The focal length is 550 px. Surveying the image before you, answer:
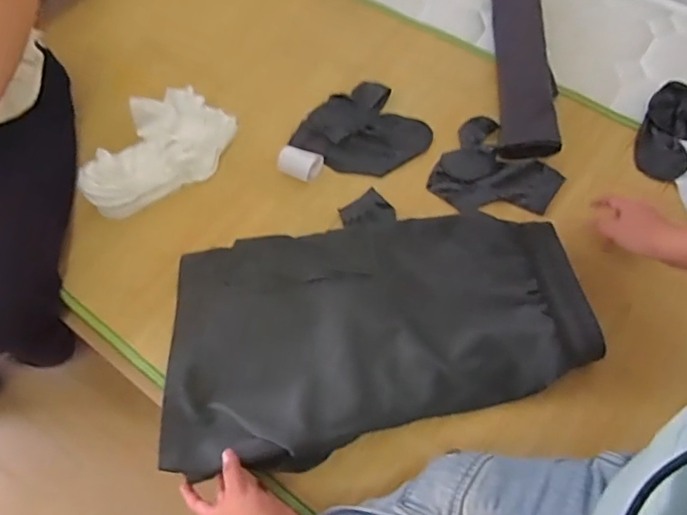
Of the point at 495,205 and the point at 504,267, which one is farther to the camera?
the point at 495,205

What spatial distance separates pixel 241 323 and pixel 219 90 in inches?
18.47

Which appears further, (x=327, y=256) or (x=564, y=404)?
(x=327, y=256)

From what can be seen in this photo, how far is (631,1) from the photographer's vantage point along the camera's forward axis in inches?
40.12

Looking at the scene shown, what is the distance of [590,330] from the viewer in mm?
675

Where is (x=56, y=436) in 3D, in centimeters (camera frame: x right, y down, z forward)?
(-55.8, 34.8, 106.8)

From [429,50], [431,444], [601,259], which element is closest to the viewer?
[431,444]

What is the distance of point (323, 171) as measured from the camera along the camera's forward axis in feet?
2.892

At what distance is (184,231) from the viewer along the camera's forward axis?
0.862 meters

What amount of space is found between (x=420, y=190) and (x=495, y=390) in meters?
0.325

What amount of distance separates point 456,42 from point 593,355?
606 mm

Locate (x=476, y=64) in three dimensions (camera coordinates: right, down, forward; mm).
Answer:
(232, -339, 967)

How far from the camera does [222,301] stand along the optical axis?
2.512 ft

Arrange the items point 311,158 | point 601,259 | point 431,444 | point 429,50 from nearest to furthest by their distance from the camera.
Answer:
1. point 431,444
2. point 601,259
3. point 311,158
4. point 429,50

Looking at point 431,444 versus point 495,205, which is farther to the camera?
point 495,205

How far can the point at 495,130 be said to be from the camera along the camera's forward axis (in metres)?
0.873

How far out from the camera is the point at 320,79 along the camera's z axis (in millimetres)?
1004

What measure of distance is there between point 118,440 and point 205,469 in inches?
18.41

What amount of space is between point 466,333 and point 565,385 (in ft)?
0.482

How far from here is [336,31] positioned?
101.1 centimetres

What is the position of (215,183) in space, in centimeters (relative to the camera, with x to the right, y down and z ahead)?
(-20.7, -11.9, 88.8)

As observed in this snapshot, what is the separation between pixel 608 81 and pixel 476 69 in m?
0.223

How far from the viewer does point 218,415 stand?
704 mm
